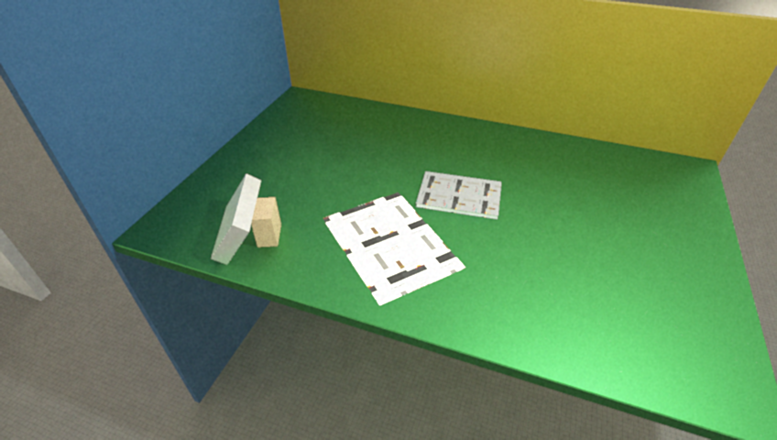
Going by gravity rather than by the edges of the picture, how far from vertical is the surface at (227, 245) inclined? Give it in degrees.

About 0°

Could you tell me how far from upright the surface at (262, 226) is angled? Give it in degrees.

About 0°

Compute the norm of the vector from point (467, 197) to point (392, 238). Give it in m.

About 0.233 m

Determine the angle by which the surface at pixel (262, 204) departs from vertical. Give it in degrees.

About 90°

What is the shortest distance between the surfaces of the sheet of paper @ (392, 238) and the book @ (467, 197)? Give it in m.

About 0.010 m

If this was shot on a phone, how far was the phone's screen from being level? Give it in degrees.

About 48°

